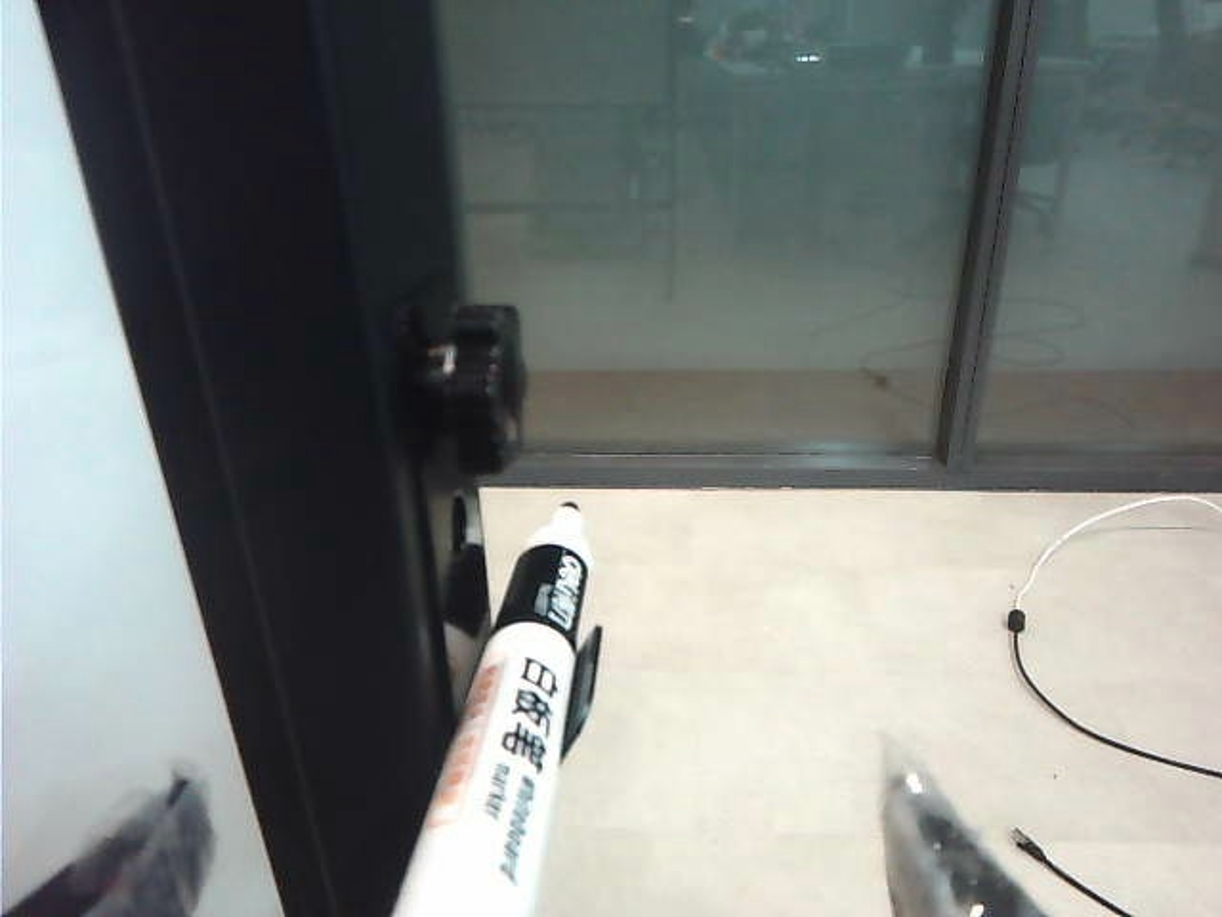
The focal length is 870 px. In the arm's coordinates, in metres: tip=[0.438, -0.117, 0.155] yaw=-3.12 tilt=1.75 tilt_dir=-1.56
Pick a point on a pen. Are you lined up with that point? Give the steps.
Pen: pixel (506, 747)
Where the gripper would land if it went straight down: (544, 866)
Offset right in the picture ≈ -0.007 m
Offset up in the picture ≈ 0.017 m
Picture right, in the arm's axes = (cos(yaw), sin(yaw)) = (cos(-3.12), sin(-3.12)) = (-1.000, -0.022)
Picture up, in the arm's axes = (-sin(yaw), cos(yaw)) = (0.022, -1.000)
Move = offset right · picture right + offset up · picture up = -0.007 · (-1.000, -0.022) + 0.017 · (0.022, -1.000) = (0.007, -0.017) m
Goal = tip + move = (0.438, -0.117) + (0.007, -0.017) = (0.445, -0.134) m
Distance to move = √(0.007² + (-0.017)²) = 0.018 m
Lined up (within 0.02 m)? 0.018 < 0.02, so yes
